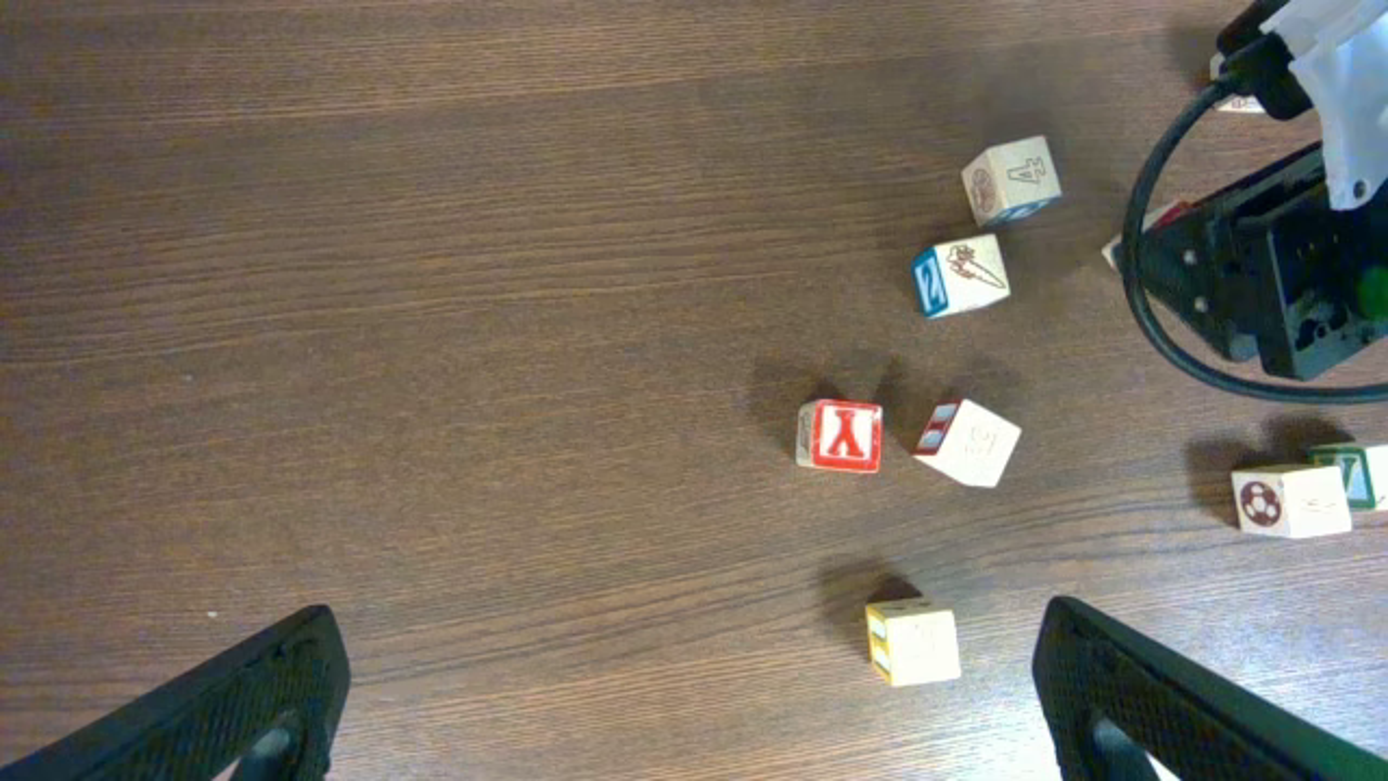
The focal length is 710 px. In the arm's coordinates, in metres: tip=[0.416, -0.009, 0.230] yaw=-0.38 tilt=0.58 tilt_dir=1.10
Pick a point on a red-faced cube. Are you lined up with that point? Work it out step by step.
Red-faced cube: at (840, 424)
Where the gripper would land: (662, 525)
Error right in the image ≈ 0.077 m
Error up in the image ≈ 0.046 m
Image right, in the arm's axes = (cos(yaw), sin(yaw)) = (cos(-0.38), sin(-0.38)) = (0.929, -0.371)
Image up, in the arm's axes = (-sin(yaw), cos(yaw)) = (0.371, 0.929)
Move = error right · image right + error up · image up = 0.077 · (0.929, -0.371) + 0.046 · (0.371, 0.929) = (0.089, 0.014) m
Goal = tip + move = (0.416, -0.009) + (0.089, 0.014) = (0.505, 0.005) m
Length of the move = √(0.089² + 0.014²) = 0.090 m
Lined up (within 0.02 m)? 0.090 ≥ 0.02, so no
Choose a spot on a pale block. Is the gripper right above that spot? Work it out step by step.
Pale block: at (1289, 497)
Where the gripper would land: (662, 525)
Error right in the image ≈ 0.292 m
Error up in the image ≈ 0.014 m
Image right, in the arm's axes = (cos(yaw), sin(yaw)) = (cos(-0.38), sin(-0.38)) = (0.929, -0.371)
Image up, in the arm's axes = (-sin(yaw), cos(yaw)) = (0.371, 0.929)
Move = error right · image right + error up · image up = 0.292 · (0.929, -0.371) + 0.014 · (0.371, 0.929) = (0.276, -0.095) m
Goal = tip + move = (0.416, -0.009) + (0.276, -0.095) = (0.692, -0.104) m
Length of the move = √(0.276² + (-0.095)²) = 0.292 m
Lined up (within 0.02 m)? 0.292 ≥ 0.02, so no
